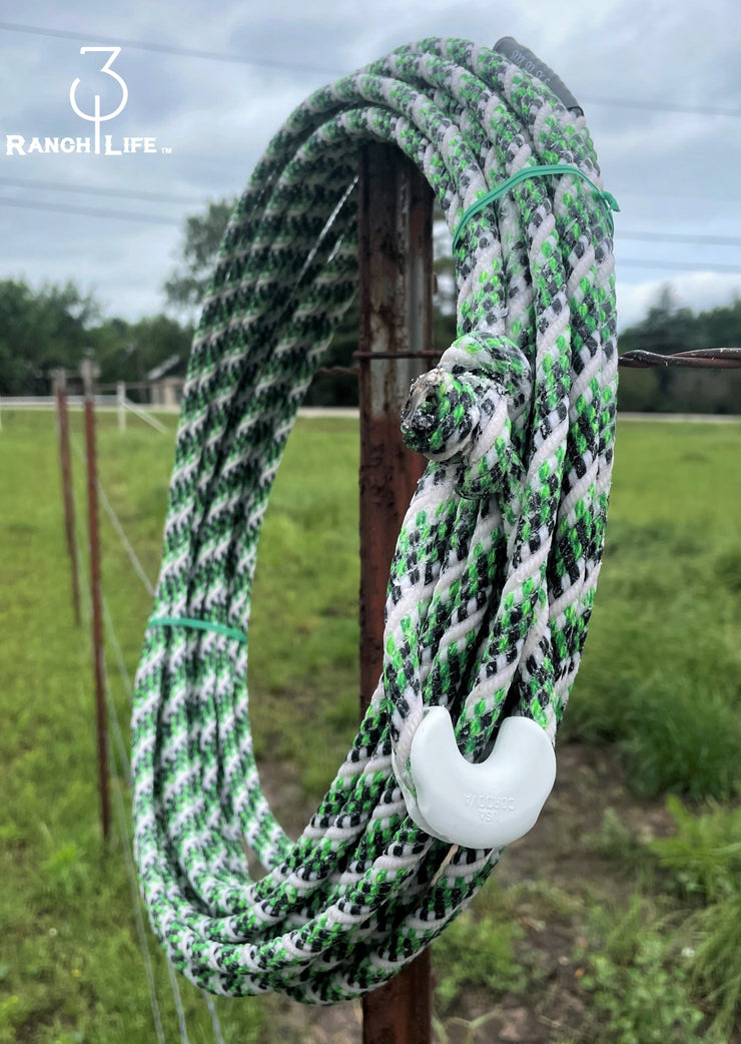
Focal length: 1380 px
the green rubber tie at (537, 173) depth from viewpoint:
21 inches
